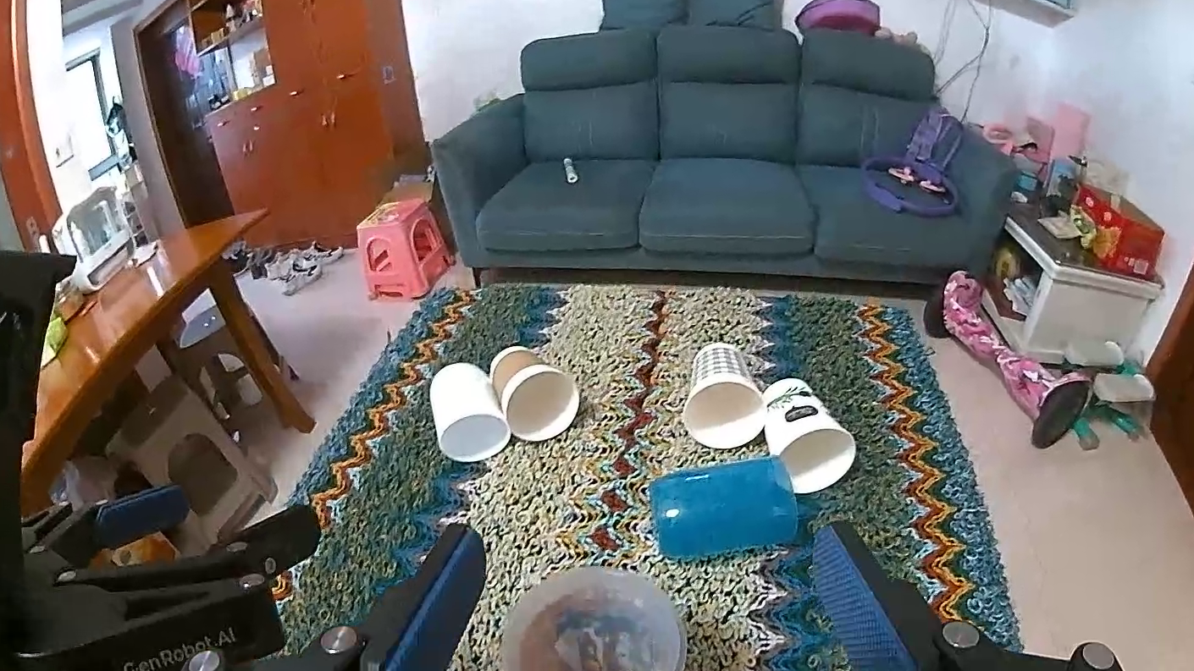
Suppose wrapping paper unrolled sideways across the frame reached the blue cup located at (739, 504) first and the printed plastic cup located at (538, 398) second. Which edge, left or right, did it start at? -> right
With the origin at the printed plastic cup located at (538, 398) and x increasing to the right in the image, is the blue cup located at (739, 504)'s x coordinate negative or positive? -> positive
